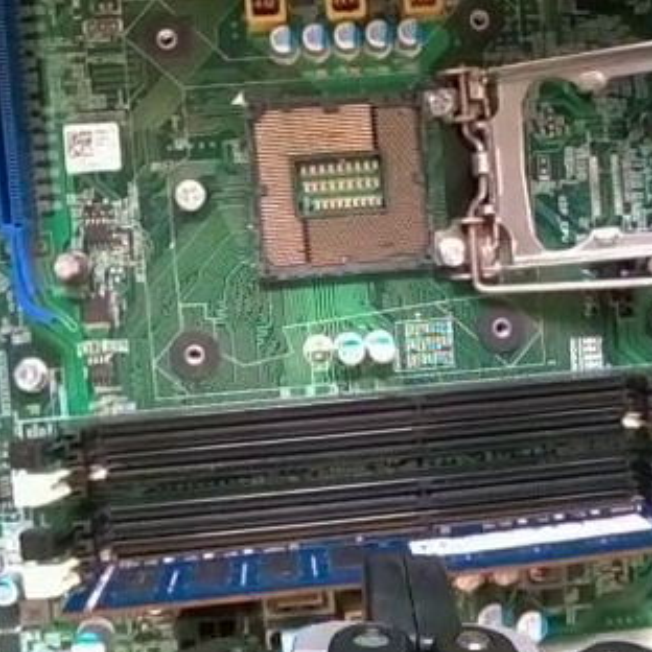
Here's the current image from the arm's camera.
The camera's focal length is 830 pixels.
Which side of the ram, left or right from the camera's view, can a gripper come in from sideways with no risk of bumping the open CPU socket?

Left.

If you guide a person facing the camera toward the ram by clock directions, with 12 straight ahead, is it closer to 9 o'clock or 3 o'clock?

3 o'clock.

